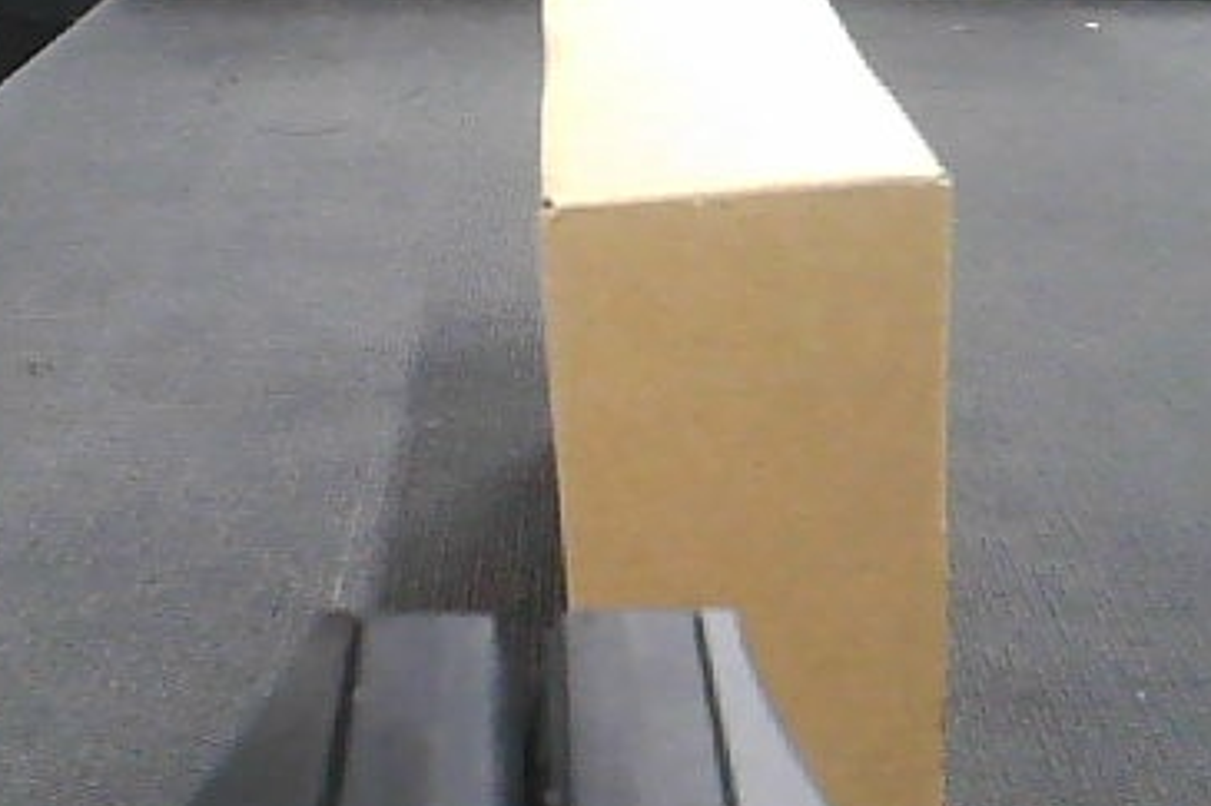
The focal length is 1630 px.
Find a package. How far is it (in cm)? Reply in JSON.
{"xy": [744, 200], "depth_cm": 21.5}
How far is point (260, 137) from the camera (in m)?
0.733
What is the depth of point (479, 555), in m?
0.414
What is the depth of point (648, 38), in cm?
29.3
